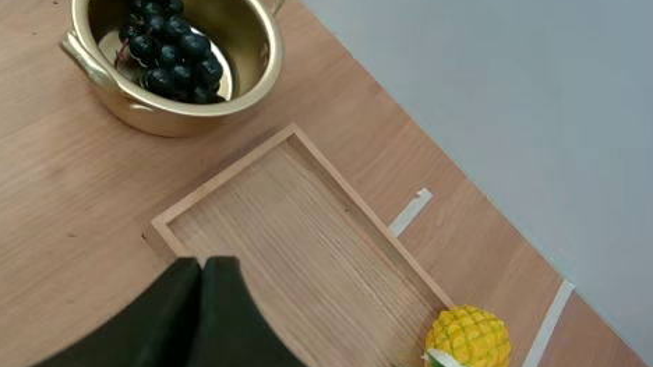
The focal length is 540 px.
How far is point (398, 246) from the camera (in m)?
0.447
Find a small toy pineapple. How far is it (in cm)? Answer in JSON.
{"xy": [452, 363], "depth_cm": 36.6}
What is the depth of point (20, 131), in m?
0.394
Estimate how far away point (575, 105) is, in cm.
45.2
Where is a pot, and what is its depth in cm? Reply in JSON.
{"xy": [138, 106], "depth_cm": 37.8}
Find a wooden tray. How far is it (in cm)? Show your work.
Position in the image: (299, 258)
Edge pixels: (222, 173), (391, 364)
Apparent span = √((391 - 222)² + (364 - 173)²) = 255 px
True span ≈ 19.3 cm
Depth = focal length × true span / apparent span = 540 × 19.3 / 255 = 40.9 cm
